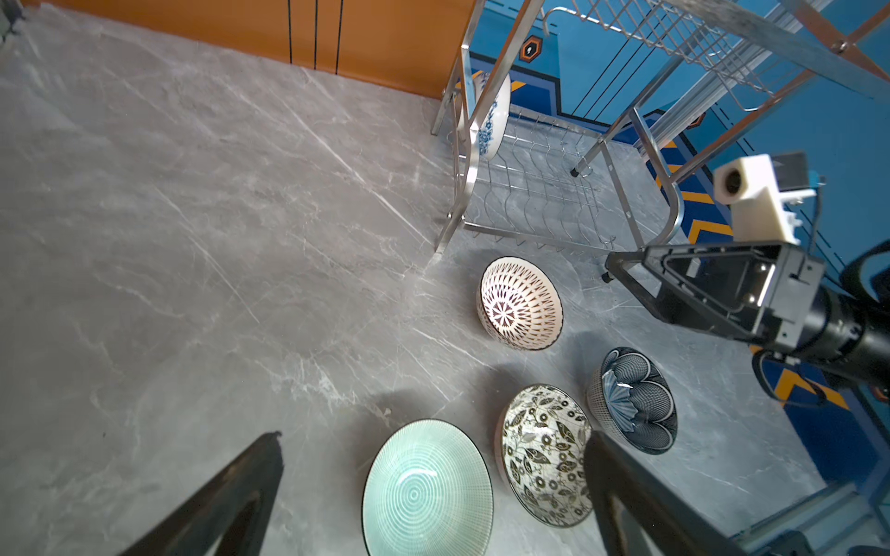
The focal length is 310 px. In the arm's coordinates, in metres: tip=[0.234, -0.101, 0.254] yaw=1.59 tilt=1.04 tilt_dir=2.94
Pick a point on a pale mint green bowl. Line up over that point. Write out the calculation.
Pale mint green bowl: at (428, 504)
Going straight down, the gripper lands at: (345, 463)
Gap right in the picture ≈ 0.079 m
Gap up in the picture ≈ -0.032 m
Picture right, in the arm's axes = (cos(yaw), sin(yaw)) = (cos(1.59), sin(1.59)) = (-0.019, 1.000)
Picture up, in the arm's axes = (-sin(yaw), cos(yaw)) = (-1.000, -0.019)
Move = gap right × picture right + gap up × picture up = 0.079 × (-0.019, 1.000) + (-0.032) × (-1.000, -0.019) = (0.030, 0.080) m
Goal = tip + move = (0.234, -0.101) + (0.030, 0.080) = (0.264, -0.021) m
Length of the move = √(0.030² + 0.080²) = 0.085 m
Lined up before the move (within 0.02 m)? 0.085 ≥ 0.02, so no
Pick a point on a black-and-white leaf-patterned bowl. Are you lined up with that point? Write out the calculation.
Black-and-white leaf-patterned bowl: at (542, 433)
Going straight down, the gripper lands at: (345, 463)
Gap right in the picture ≈ 0.214 m
Gap up in the picture ≈ 0.028 m
Picture right, in the arm's axes = (cos(yaw), sin(yaw)) = (cos(1.59), sin(1.59)) = (-0.019, 1.000)
Picture up, in the arm's axes = (-sin(yaw), cos(yaw)) = (-1.000, -0.019)
Move = gap right × picture right + gap up × picture up = 0.214 × (-0.019, 1.000) + 0.028 × (-1.000, -0.019) = (-0.032, 0.213) m
Goal = tip + move = (0.234, -0.101) + (-0.032, 0.213) = (0.202, 0.112) m
Length of the move = √((-0.032)² + 0.213²) = 0.215 m
Lined up (within 0.02 m)? 0.215 ≥ 0.02, so no
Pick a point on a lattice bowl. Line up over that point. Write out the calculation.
Lattice bowl: at (517, 298)
Going straight down, the gripper lands at: (345, 463)
Gap right in the picture ≈ 0.198 m
Gap up in the picture ≈ 0.181 m
Picture right, in the arm's axes = (cos(yaw), sin(yaw)) = (cos(1.59), sin(1.59)) = (-0.019, 1.000)
Picture up, in the arm's axes = (-sin(yaw), cos(yaw)) = (-1.000, -0.019)
Move = gap right × picture right + gap up × picture up = 0.198 × (-0.019, 1.000) + 0.181 × (-1.000, -0.019) = (-0.185, 0.195) m
Goal = tip + move = (0.234, -0.101) + (-0.185, 0.195) = (0.049, 0.094) m
Length of the move = √((-0.185)² + 0.195²) = 0.269 m
Lined up before the move (within 0.02 m)? 0.269 ≥ 0.02, so no
